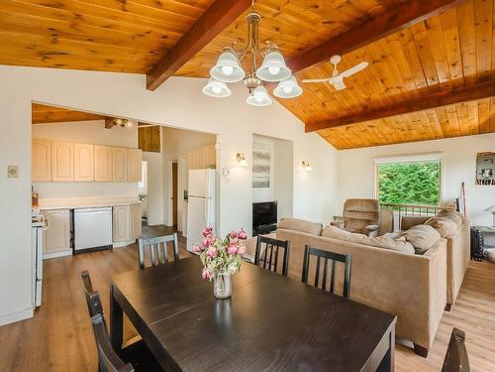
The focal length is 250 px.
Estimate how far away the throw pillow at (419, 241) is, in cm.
233.8
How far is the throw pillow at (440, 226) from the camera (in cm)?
277.9
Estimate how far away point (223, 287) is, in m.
1.49
